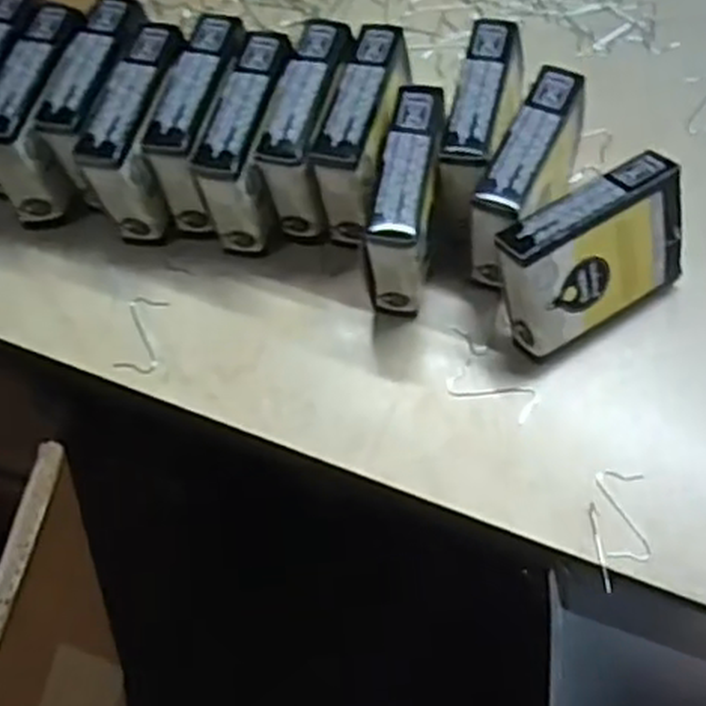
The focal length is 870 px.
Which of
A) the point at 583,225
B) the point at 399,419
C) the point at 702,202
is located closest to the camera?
the point at 583,225

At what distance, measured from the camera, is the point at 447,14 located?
1.453 feet

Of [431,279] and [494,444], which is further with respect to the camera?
[431,279]

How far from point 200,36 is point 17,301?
0.14 meters

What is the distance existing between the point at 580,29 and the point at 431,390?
209mm

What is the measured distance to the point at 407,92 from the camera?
13.60 inches

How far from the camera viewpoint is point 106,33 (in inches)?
14.79

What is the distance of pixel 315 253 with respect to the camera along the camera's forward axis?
1.259 feet

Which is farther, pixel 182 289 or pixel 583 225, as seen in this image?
pixel 182 289

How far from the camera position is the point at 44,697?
0.41 meters

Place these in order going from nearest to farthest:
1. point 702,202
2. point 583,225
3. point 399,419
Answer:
point 583,225, point 399,419, point 702,202

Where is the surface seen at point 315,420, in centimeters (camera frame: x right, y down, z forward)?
(-1.5, 2.7, 34.6)

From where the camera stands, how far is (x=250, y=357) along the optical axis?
1.195 ft

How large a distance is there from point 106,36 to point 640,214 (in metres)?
0.23

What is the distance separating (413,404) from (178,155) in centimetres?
13.3

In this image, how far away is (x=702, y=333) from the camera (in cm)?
34.9

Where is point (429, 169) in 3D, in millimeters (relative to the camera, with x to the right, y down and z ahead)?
(30, -70, 337)

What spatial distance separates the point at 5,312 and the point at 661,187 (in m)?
0.28

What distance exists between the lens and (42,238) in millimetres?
399

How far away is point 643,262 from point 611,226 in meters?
0.03

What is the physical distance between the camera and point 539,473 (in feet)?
1.07

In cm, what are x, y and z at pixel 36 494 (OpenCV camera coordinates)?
(-13.9, 6.3, 39.1)
